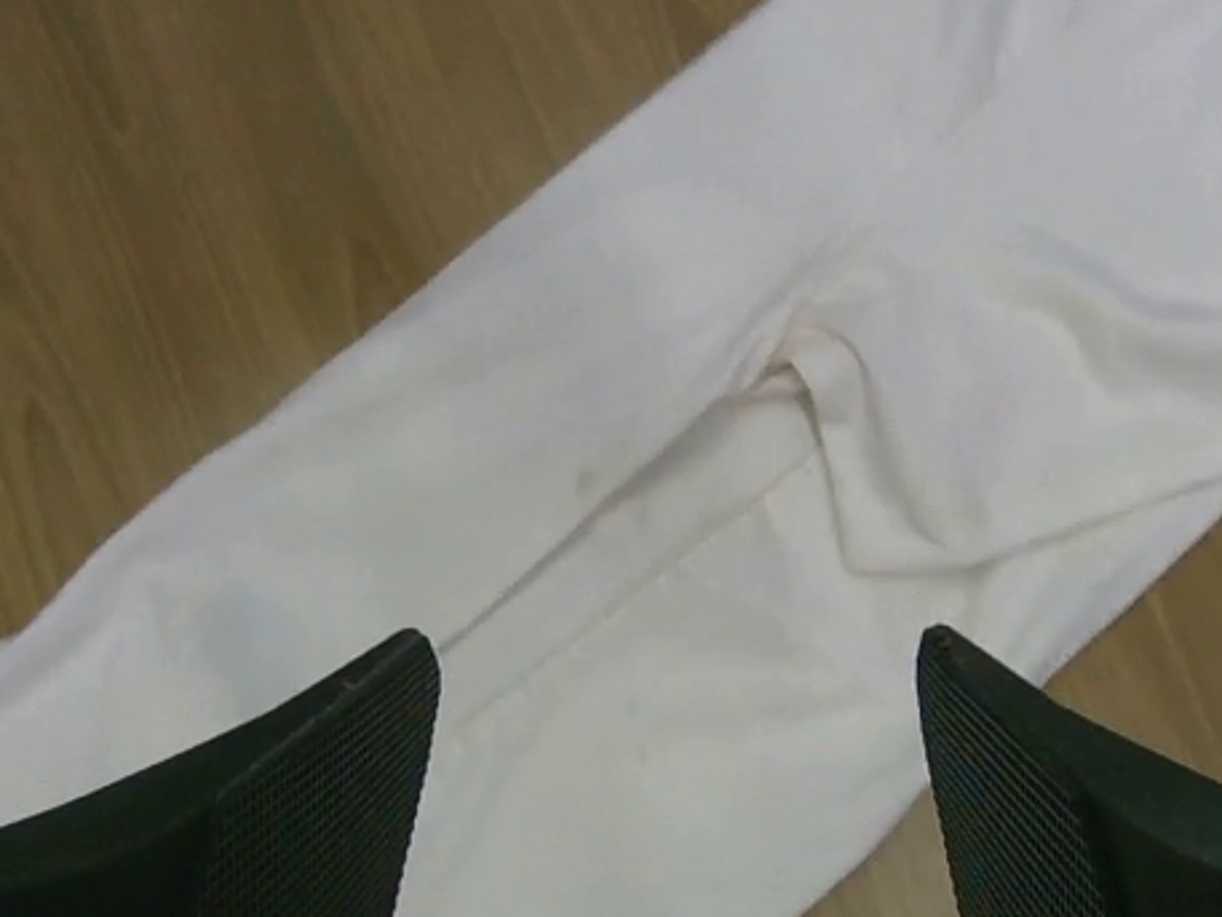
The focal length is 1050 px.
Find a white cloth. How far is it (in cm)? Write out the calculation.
Pixel: (1036, 233)
Edge pixels: (514, 215), (908, 676)
Size in pixels = √((908 - 514)² + (676 - 215)²) = 606 px
Real size ≈ 21.4 cm
Depth = focal length × real size / size in pixels = 1050 × 21.4 / 606 = 37.1 cm
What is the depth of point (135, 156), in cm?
40.2
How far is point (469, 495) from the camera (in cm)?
37.2
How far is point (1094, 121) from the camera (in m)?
0.362
